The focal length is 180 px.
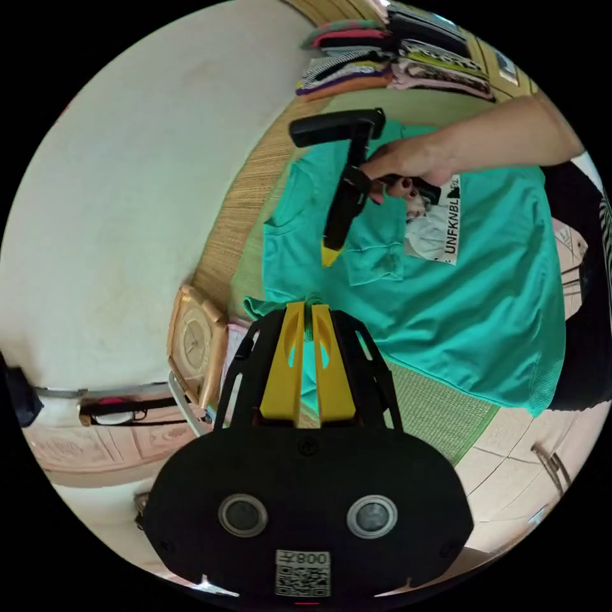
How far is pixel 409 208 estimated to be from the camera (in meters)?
0.302

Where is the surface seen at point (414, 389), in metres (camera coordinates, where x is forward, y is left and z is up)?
(0.284, -0.200, -0.146)

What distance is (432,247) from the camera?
0.923 feet

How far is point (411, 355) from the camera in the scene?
0.918ft

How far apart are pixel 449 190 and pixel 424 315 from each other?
278 mm

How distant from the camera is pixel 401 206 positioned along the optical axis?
306 mm

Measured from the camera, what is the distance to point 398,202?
309mm

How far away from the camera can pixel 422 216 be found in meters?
0.290

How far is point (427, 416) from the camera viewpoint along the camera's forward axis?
264 millimetres

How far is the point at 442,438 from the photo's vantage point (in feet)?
0.779

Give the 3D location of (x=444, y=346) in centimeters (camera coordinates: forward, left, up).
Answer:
(25.2, -23.4, -6.0)

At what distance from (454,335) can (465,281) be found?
9.6 centimetres

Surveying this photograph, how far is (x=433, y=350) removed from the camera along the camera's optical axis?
26.1 centimetres

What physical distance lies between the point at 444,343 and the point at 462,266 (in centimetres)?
14.4

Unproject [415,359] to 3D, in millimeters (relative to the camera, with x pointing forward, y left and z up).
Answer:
(276, -189, -85)
